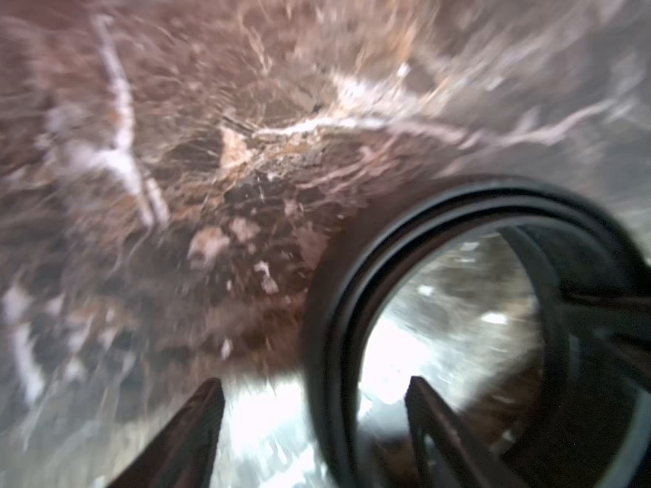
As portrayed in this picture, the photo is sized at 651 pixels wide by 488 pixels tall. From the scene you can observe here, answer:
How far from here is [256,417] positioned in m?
0.114

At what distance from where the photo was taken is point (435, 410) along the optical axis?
0.079 metres

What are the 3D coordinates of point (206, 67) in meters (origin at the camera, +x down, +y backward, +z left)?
(-0.062, -0.100, 0.045)

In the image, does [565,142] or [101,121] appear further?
[565,142]

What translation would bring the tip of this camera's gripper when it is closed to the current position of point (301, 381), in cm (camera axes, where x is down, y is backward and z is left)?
(0.6, -2.1, 0.6)

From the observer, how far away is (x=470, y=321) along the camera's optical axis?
0.449 feet

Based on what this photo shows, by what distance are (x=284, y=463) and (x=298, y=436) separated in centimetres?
1.2

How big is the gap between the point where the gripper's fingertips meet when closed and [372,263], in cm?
4.7

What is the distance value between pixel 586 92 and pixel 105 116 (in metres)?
0.221

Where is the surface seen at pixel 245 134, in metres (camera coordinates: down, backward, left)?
(-0.040, -0.105, 0.031)

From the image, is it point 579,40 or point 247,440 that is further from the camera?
point 579,40

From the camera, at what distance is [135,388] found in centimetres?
10.2

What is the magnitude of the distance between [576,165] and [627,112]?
43 mm

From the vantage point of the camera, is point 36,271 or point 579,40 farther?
point 579,40

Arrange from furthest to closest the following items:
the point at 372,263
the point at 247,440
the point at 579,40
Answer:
1. the point at 579,40
2. the point at 247,440
3. the point at 372,263

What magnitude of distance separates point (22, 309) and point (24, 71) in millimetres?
76

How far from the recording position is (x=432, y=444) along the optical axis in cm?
8.3

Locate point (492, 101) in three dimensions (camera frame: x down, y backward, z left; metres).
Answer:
(-0.064, -0.132, -0.079)

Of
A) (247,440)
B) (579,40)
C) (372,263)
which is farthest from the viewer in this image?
(579,40)

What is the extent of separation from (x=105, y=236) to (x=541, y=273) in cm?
18.2

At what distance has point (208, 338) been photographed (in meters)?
0.107

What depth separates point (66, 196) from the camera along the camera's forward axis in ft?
0.302

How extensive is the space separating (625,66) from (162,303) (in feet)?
0.826

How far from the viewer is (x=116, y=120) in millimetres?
94

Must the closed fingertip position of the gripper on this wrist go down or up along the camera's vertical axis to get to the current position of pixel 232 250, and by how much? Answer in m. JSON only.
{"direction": "up", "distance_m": 0.046}

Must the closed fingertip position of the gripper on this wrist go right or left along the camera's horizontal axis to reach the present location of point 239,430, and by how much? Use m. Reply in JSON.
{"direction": "left", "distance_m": 0.031}

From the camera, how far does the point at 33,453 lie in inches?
3.75
